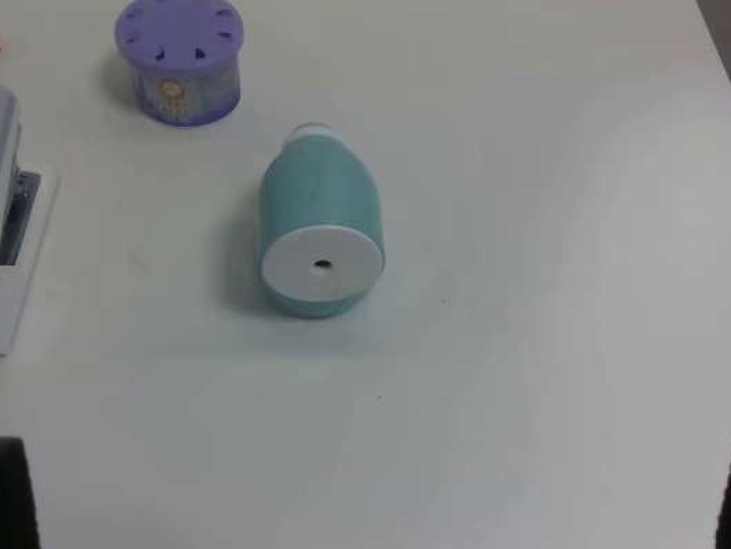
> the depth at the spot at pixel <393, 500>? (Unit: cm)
38.4 centimeters
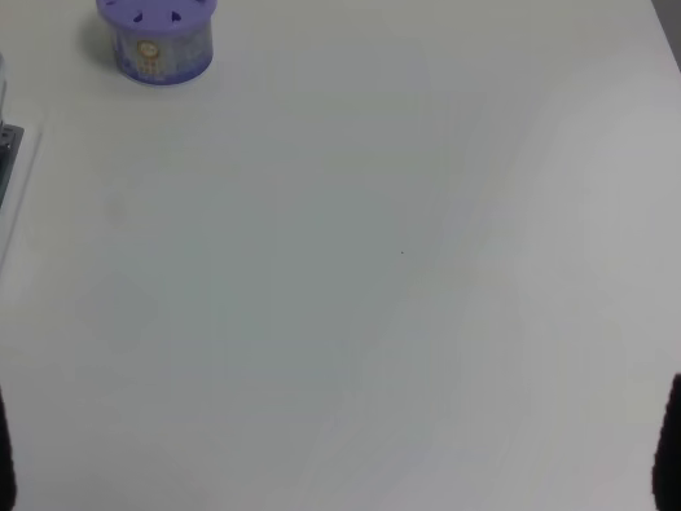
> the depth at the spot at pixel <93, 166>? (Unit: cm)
47.4 centimeters
